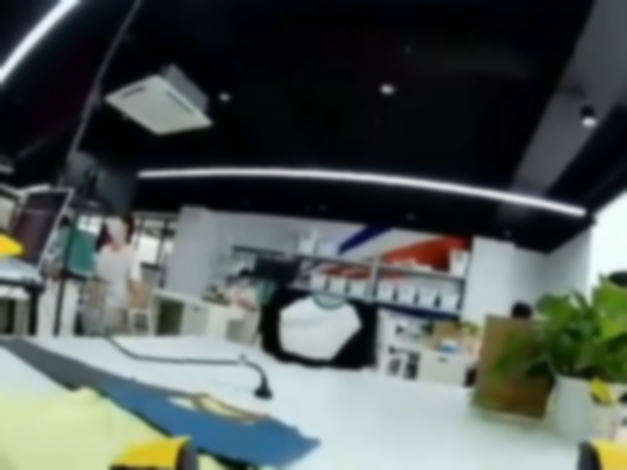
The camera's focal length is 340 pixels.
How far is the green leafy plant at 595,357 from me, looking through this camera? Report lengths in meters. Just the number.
0.45
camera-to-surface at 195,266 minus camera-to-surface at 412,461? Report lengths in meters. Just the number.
5.94
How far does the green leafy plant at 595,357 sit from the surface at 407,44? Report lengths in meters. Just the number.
2.50
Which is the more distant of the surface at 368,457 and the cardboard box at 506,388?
cardboard box at 506,388
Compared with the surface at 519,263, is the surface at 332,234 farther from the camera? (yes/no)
yes
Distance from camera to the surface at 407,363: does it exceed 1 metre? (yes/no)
yes
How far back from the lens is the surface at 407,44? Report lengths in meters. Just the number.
2.28
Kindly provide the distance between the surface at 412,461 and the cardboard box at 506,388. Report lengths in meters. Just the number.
0.49
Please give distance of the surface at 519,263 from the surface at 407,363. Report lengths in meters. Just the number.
3.21
